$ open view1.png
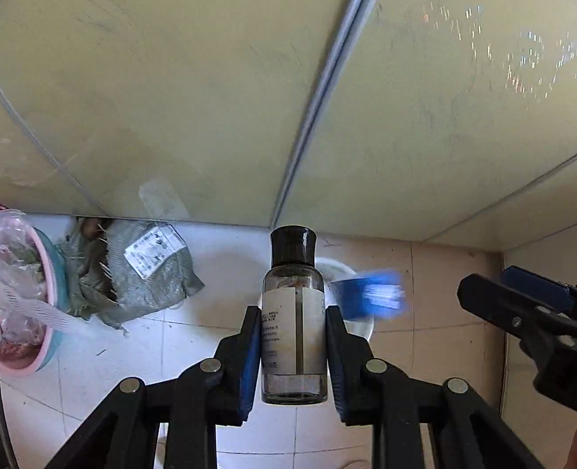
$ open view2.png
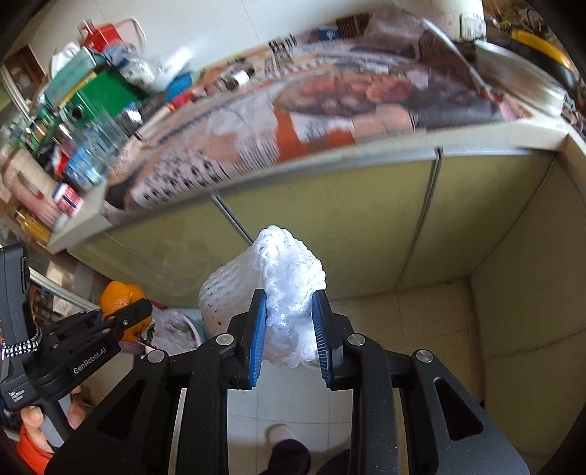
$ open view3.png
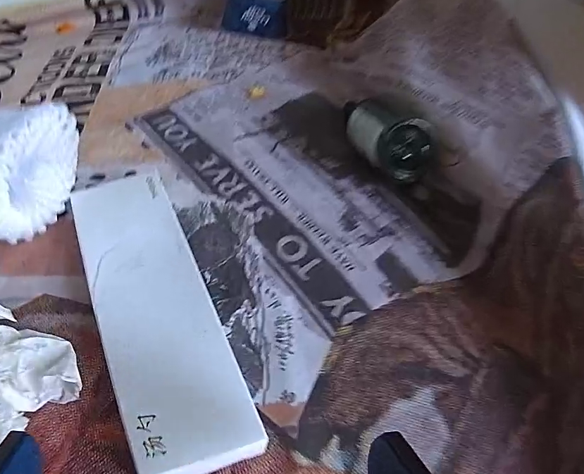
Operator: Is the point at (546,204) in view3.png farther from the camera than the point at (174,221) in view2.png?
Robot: no
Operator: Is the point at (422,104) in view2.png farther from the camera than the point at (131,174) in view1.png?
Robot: no
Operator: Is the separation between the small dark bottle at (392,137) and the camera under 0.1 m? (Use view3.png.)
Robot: no
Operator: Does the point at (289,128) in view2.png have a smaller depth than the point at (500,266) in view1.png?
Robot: yes
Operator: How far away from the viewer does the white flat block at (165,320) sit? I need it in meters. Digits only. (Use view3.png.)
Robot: 0.167
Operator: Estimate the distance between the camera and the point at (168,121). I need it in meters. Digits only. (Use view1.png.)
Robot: 0.241
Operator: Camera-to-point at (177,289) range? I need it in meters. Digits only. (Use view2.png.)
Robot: 0.689
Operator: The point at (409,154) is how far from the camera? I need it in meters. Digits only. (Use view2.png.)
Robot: 0.218
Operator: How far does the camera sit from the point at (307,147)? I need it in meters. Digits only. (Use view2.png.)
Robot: 0.207
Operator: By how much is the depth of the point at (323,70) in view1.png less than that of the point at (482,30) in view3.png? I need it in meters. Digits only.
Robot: 0.073
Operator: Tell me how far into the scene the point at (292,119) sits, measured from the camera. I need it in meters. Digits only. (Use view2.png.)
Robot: 0.222
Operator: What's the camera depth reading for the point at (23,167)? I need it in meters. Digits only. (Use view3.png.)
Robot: 0.178
